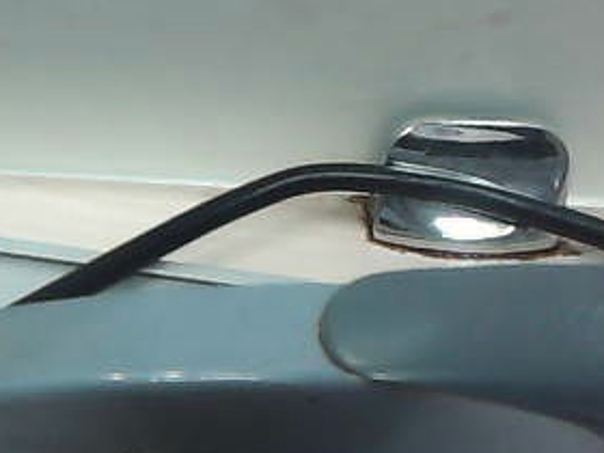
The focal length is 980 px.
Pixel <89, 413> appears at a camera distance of 0.14 metres.
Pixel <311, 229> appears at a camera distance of 0.24 metres.
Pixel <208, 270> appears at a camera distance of 0.22 metres.
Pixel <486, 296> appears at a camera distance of 0.14 metres.
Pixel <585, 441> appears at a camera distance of 0.13 metres.
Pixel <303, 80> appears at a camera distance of 0.22 metres.
